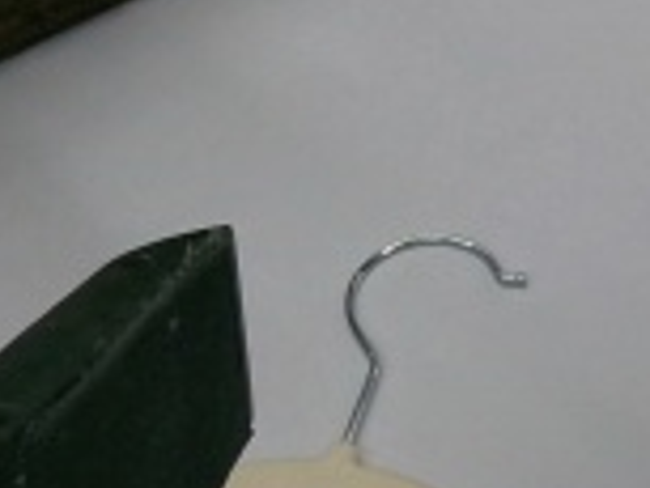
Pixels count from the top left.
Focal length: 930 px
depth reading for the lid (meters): Not in this picture
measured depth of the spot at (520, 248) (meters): 0.28
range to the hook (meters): 0.28
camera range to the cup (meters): Not visible
